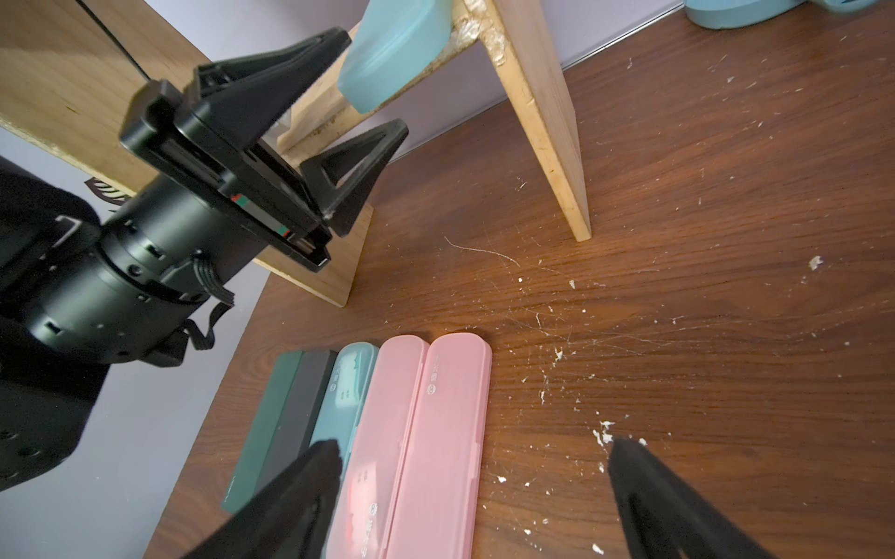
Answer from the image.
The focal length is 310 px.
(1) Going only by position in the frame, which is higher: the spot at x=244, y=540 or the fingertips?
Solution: The fingertips
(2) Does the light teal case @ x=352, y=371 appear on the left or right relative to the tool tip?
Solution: Left
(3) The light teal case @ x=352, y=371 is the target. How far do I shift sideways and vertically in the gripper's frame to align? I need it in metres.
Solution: 0.146 metres to the left and 0.192 metres down
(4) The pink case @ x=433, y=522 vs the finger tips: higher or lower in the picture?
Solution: Lower
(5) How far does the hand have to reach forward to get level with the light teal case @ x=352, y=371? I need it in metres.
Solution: About 0.251 metres
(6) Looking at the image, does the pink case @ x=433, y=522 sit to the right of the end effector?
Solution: No
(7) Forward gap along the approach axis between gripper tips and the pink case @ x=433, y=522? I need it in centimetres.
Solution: About 8.7 centimetres
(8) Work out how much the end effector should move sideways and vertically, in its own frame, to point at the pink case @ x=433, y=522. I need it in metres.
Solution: 0.026 metres to the left and 0.198 metres down
